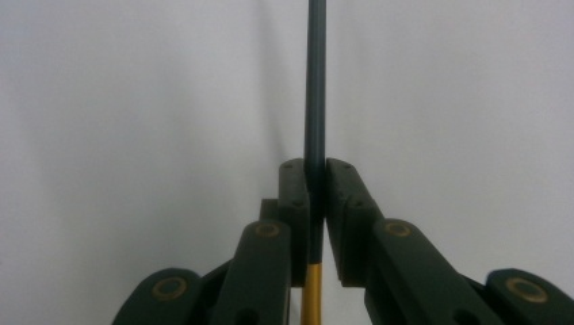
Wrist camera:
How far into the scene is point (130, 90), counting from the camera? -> 5.2 inches.
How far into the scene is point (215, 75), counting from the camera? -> 5.4 inches.
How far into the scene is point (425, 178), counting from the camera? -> 5.9 inches.
